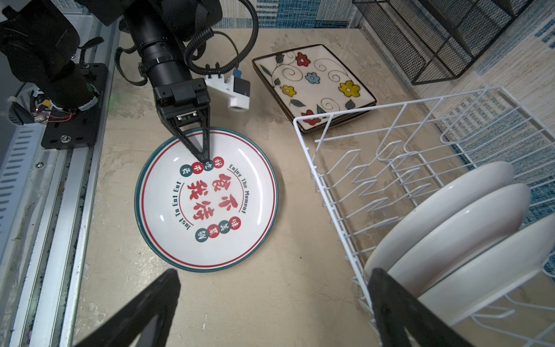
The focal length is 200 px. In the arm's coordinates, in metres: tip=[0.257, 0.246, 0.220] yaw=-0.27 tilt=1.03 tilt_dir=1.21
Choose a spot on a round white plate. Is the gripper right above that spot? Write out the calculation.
Round white plate: at (492, 217)
Going straight down, the gripper lands at: (250, 295)
Gap right in the image ≈ 0.194 m
Gap up in the image ≈ 0.054 m
Image right, in the arm's axes = (cos(yaw), sin(yaw)) = (cos(-0.27), sin(-0.27)) = (0.964, -0.267)
Image up, in the arm's axes = (-sin(yaw), cos(yaw)) = (0.267, 0.964)
Move = gap right * image right + gap up * image up = 0.194 * (0.964, -0.267) + 0.054 * (0.267, 0.964) = (0.201, 0.000) m
Target = tip + move = (0.257, 0.246) + (0.201, 0.000) = (0.458, 0.246) m
Distance to move = sqrt(0.201^2 + 0.000^2) = 0.201 m
Lined up (within 0.02 m)? 0.201 >= 0.02, so no
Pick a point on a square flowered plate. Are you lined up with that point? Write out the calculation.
Square flowered plate: at (311, 83)
Going straight down, the gripper lands at: (250, 295)
Gap right in the image ≈ 0.104 m
Gap up in the image ≈ 0.388 m
Image right, in the arm's axes = (cos(yaw), sin(yaw)) = (cos(-0.27), sin(-0.27)) = (0.964, -0.267)
Image up, in the arm's axes = (-sin(yaw), cos(yaw)) = (0.267, 0.964)
Move = gap right * image right + gap up * image up = 0.104 * (0.964, -0.267) + 0.388 * (0.267, 0.964) = (0.204, 0.346) m
Target = tip + move = (0.257, 0.246) + (0.204, 0.346) = (0.461, 0.592) m
Distance to move = sqrt(0.204^2 + 0.346^2) = 0.402 m
Lined up (within 0.02 m)? 0.402 >= 0.02, so no
